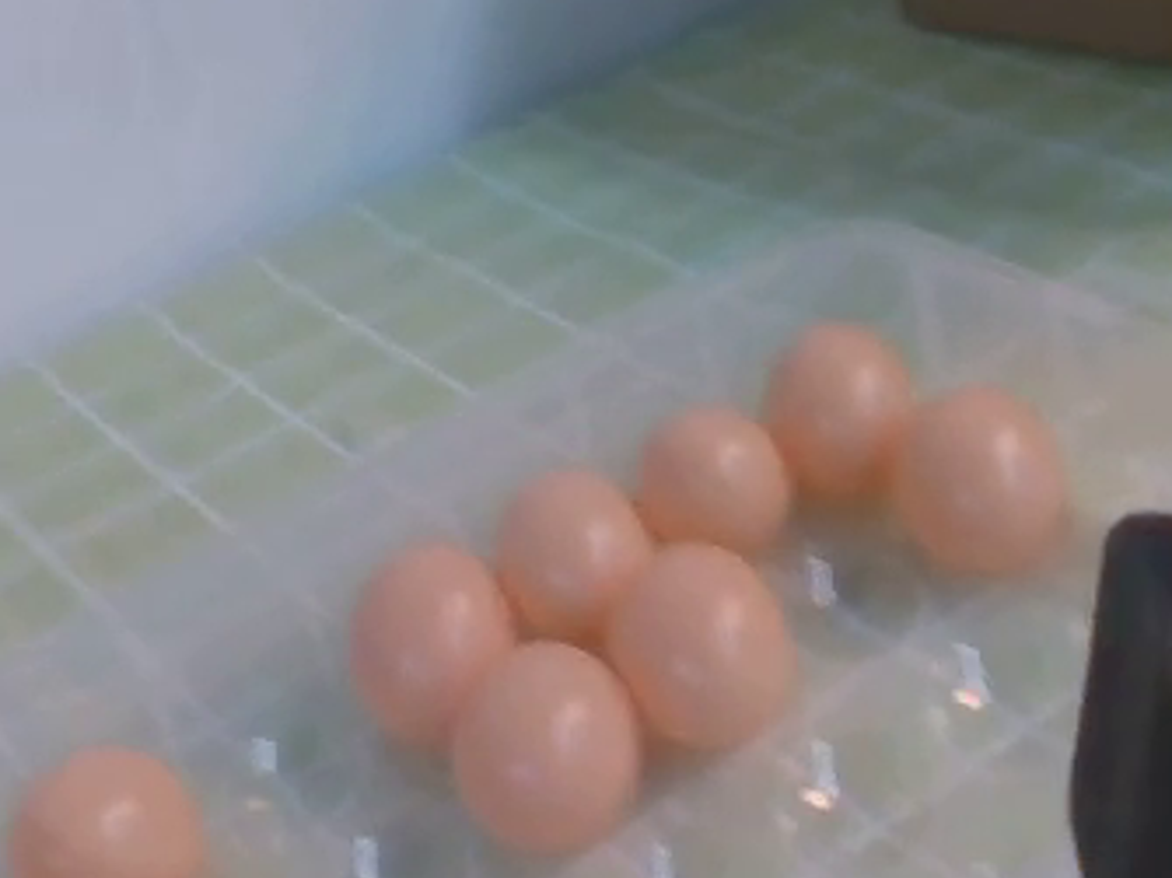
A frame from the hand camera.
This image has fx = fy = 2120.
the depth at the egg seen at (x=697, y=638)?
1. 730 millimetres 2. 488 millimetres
2.
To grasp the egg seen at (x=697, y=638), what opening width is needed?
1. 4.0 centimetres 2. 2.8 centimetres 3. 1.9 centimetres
1.
